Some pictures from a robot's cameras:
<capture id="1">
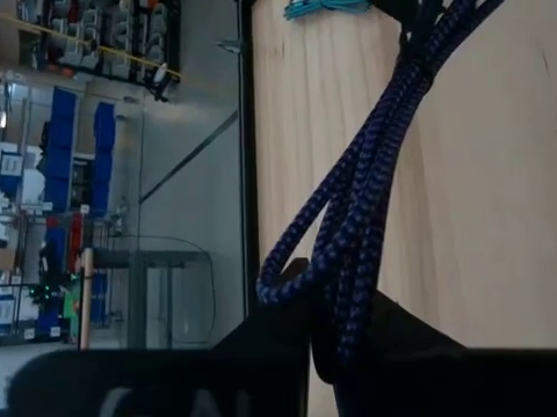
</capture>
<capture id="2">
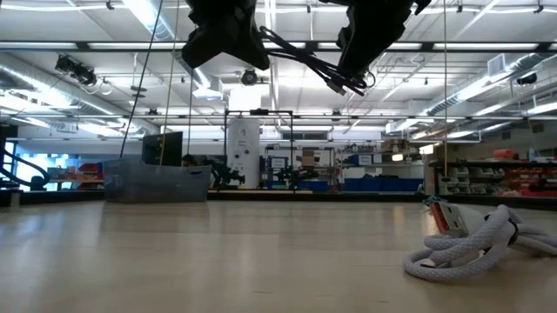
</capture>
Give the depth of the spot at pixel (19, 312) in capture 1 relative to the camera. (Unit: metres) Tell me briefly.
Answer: It's roughly 3.52 metres from the lens.
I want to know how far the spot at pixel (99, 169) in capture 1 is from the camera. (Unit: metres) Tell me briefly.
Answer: 3.88 metres, roughly.
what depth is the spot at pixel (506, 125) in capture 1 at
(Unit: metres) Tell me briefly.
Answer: Looks like 0.25 metres.
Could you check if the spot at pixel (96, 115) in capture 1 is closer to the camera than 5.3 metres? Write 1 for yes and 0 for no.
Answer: 1
